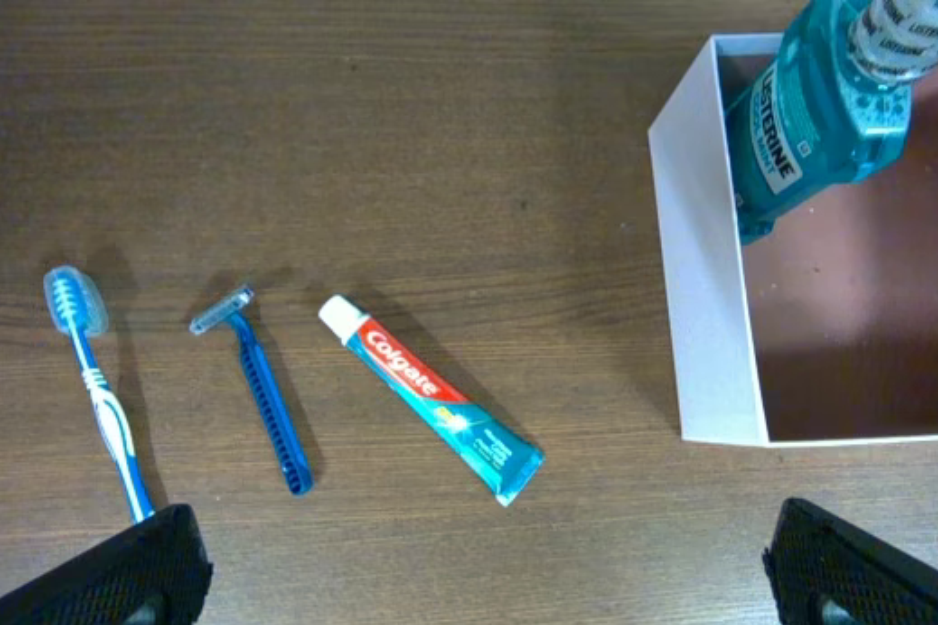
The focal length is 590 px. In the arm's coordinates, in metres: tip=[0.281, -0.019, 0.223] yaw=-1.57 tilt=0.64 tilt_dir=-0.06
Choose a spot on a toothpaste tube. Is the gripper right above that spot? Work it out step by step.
Toothpaste tube: pixel (497, 454)
Spot straight below the gripper: (473, 467)
Gap right in the picture ~ 0.013 m
Gap up in the picture ~ 0.007 m
Picture right, in the arm's axes = (cos(yaw), sin(yaw)) = (cos(-1.57), sin(-1.57)) = (0.001, -1.000)
Picture up, in the arm's axes = (-sin(yaw), cos(yaw)) = (1.000, 0.001)
Move = gap right * picture right + gap up * picture up = 0.013 * (0.001, -1.000) + 0.007 * (1.000, 0.001) = (0.007, -0.013) m
Target = tip + move = (0.281, -0.019) + (0.007, -0.013) = (0.288, -0.032) m
Distance to move = sqrt(0.007**2 + (-0.013)**2) = 0.015 m
Lined up (within 0.02 m)? 0.015 < 0.02, so yes
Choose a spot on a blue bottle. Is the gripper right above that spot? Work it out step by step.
Blue bottle: pixel (819, 118)
Spot straight below the gripper: (473, 467)
Gap right in the picture ~ 0.137 m
Gap up in the picture ~ 0.143 m
Picture right, in the arm's axes = (cos(yaw), sin(yaw)) = (cos(-1.57), sin(-1.57)) = (0.001, -1.000)
Picture up, in the arm's axes = (-sin(yaw), cos(yaw)) = (1.000, 0.001)
Move = gap right * picture right + gap up * picture up = 0.137 * (0.001, -1.000) + 0.143 * (1.000, 0.001) = (0.143, -0.137) m
Target = tip + move = (0.281, -0.019) + (0.143, -0.137) = (0.424, -0.156) m
Distance to move = sqrt(0.143**2 + (-0.137)**2) = 0.198 m
Lined up (within 0.02 m)? 0.198 >= 0.02, so no
